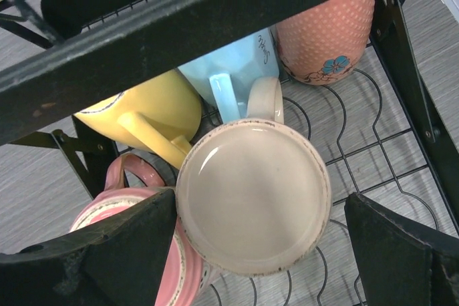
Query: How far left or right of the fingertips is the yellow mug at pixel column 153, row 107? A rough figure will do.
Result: Left 8 centimeters
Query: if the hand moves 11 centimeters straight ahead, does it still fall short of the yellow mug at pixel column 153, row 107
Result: No
